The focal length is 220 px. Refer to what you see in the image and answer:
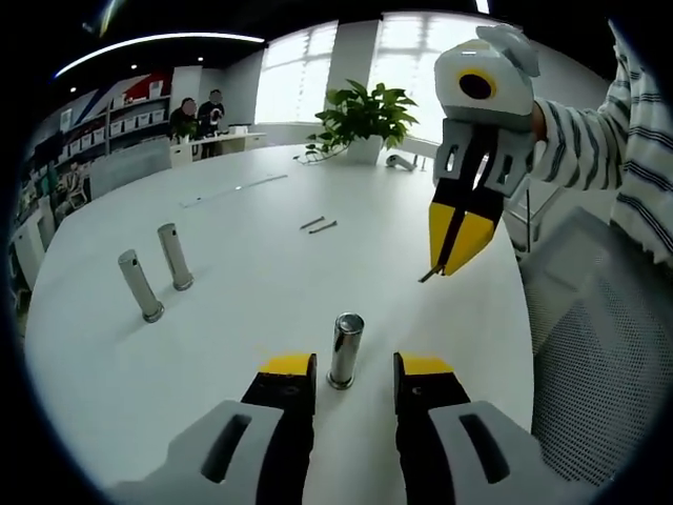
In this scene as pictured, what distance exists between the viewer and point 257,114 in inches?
126.39

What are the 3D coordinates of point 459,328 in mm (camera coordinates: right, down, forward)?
(102, 68, 187)

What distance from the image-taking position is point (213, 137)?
2533mm

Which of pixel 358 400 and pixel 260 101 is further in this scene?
pixel 260 101

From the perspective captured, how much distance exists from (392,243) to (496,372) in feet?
0.70

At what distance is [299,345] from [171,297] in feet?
0.46

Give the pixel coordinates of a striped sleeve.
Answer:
(584, 145)

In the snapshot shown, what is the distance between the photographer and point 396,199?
492 millimetres

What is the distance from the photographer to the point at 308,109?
2749mm

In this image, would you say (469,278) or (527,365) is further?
(469,278)

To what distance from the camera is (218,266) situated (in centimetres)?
21.6

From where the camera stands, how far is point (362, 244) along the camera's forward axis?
295 mm

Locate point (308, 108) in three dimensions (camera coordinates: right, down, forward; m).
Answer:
(-0.634, -2.198, 2.739)

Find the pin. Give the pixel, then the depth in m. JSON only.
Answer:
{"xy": [345, 349], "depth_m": 0.110}

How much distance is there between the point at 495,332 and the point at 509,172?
0.505ft

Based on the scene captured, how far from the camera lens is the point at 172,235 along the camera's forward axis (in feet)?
0.50

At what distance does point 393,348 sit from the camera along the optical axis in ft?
0.54

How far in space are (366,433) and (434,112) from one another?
8.594 feet
